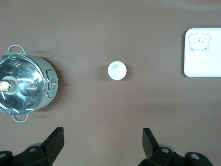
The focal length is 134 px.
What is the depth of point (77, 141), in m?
0.671
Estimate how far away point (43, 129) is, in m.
0.670
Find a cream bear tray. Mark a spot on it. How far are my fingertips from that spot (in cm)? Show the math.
Where the fingertips would meet: at (103, 135), depth ≈ 16.4 cm
Cream bear tray: at (203, 65), depth ≈ 61.8 cm
Ahead = object depth − fingertip depth = 61.8 − 16.4 = 45.4 cm
Right of the fingertips ≈ 44.1 cm
Down from the fingertips ≈ -14.9 cm
Straight-line distance = √(ahead² + right² + down²) = √(45.4² + 44.1² + (-14.9)²) = 65.0 cm
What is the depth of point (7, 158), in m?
0.097
